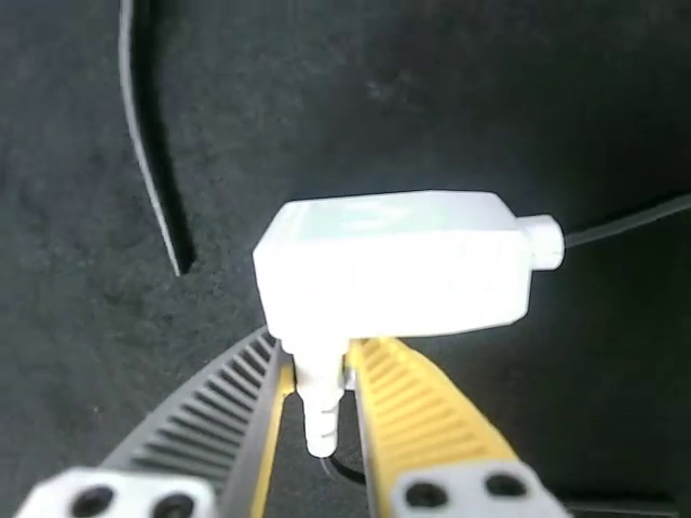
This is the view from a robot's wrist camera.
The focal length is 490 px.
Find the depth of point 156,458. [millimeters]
Point 156,458 sits about 82 millimeters away.

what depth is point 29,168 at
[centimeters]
I'd say 10.9 centimeters.

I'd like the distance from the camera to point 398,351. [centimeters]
Estimated at 11.2 centimeters.

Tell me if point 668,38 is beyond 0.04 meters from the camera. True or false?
True

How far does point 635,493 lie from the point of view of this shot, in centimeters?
Around 15.7 centimeters.

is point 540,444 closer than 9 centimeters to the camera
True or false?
False

